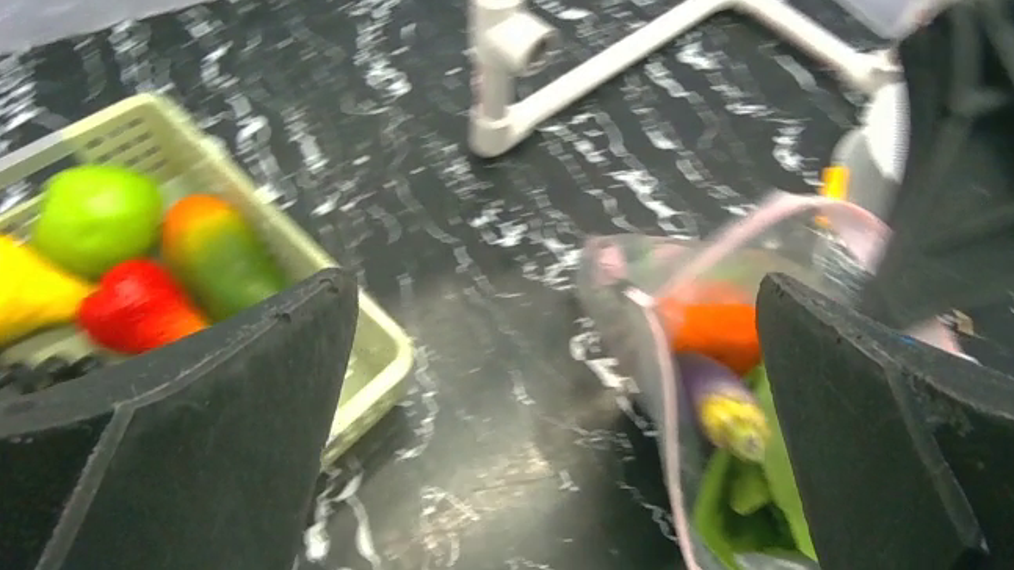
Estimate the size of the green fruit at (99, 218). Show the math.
True size ~ 7.5 cm
Edges: (82, 275), (115, 166)
Size in the image = sqrt((115 - 82)**2 + (275 - 166)**2) = 114 px
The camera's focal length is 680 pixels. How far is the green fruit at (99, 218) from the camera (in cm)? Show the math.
Depth = focal length * true size / size in the image = 680 * 7.5 / 114 = 44.7 cm
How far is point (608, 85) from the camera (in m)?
0.675
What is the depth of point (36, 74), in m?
0.588
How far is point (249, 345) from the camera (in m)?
0.099
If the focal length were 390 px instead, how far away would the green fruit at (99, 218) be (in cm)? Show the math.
Depth = focal length * true size / size in the image = 390 * 7.5 / 114 = 25.7 cm
